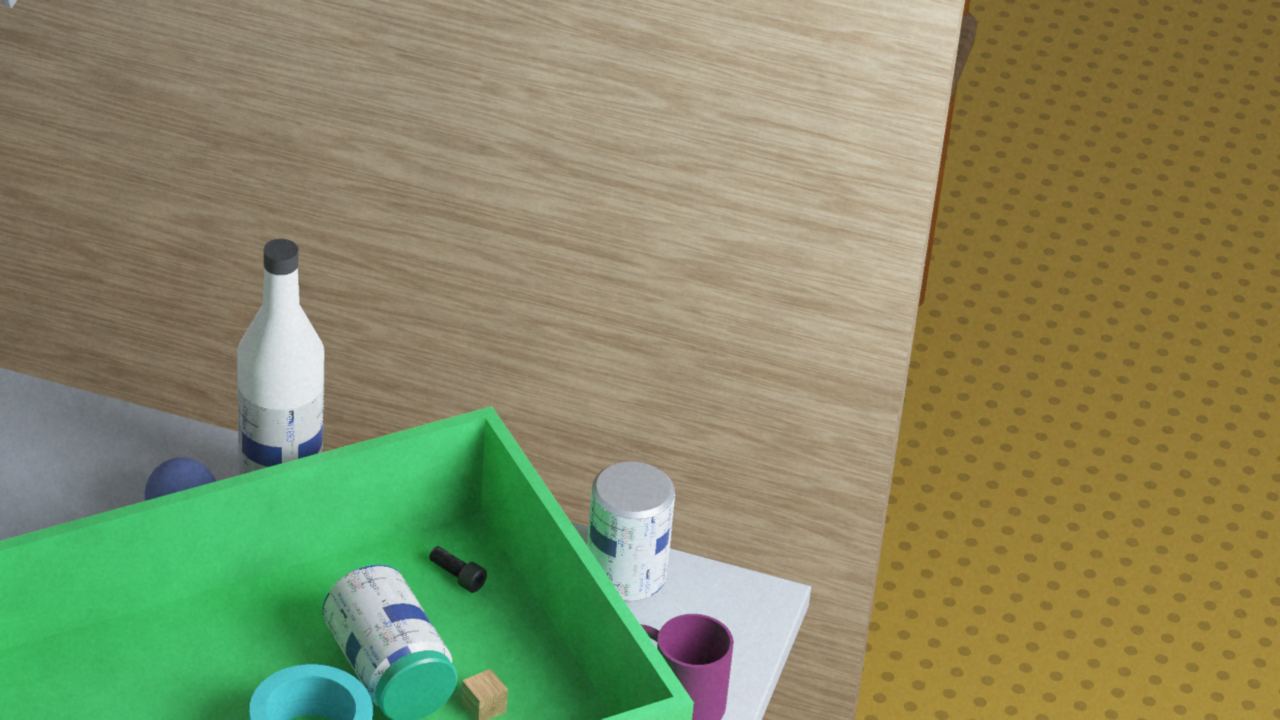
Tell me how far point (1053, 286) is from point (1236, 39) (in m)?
0.669

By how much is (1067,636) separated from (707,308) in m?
0.944

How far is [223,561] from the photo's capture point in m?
3.181

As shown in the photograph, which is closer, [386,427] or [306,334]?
[306,334]

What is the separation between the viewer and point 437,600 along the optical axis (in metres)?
3.205

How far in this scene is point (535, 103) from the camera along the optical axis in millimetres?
3385

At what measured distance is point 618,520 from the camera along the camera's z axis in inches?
124.29

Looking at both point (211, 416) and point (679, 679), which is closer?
point (679, 679)

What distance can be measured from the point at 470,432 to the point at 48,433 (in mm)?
417

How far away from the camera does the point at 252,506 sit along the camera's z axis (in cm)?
315.4

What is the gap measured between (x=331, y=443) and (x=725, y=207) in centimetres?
58.6

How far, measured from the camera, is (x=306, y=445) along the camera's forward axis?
3.202 meters

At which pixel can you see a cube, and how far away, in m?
[484,695], 3.080 m

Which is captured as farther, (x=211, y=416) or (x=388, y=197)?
(x=211, y=416)

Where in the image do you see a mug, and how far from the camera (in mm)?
(698, 660), 3138 mm

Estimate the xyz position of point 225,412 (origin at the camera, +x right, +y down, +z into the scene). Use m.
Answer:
(-0.436, 0.055, 3.768)

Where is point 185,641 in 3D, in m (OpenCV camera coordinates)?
(-0.399, 0.247, 3.145)

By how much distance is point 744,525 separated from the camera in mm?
3636

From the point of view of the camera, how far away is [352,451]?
3173 mm
